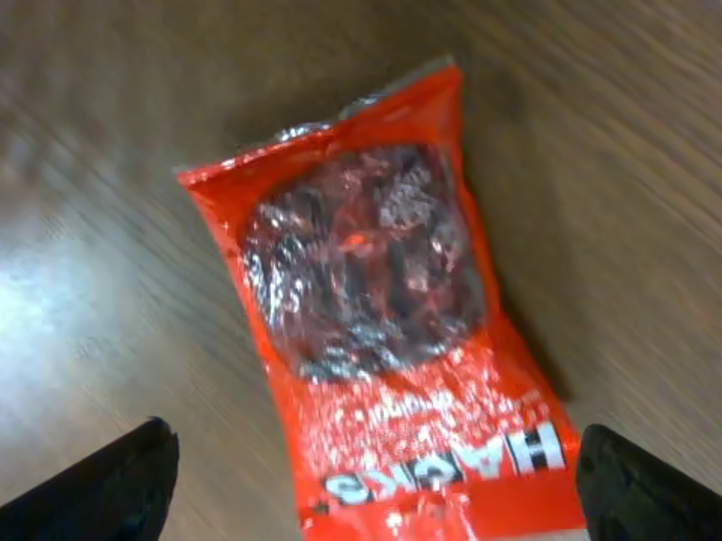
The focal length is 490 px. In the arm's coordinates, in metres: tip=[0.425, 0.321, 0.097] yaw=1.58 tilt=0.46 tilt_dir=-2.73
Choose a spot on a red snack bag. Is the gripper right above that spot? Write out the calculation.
Red snack bag: at (433, 442)
Spot straight below the gripper: (416, 368)
Gap right in the picture: about 0.006 m
Gap up in the picture: about -0.027 m
Picture right, in the arm's axes = (cos(yaw), sin(yaw)) = (cos(1.58), sin(1.58)) = (-0.009, 1.000)
Picture up, in the arm's axes = (-sin(yaw), cos(yaw)) = (-1.000, -0.009)
Move = gap right * picture right + gap up * picture up = 0.006 * (-0.009, 1.000) + (-0.027) * (-1.000, -0.009) = (0.027, 0.006) m
Target = tip + move = (0.425, 0.321) + (0.027, 0.006) = (0.452, 0.327) m
Distance to move = sqrt(0.027^2 + 0.006^2) = 0.028 m
Lined up (within 0.02 m)? 0.028 >= 0.02, so no
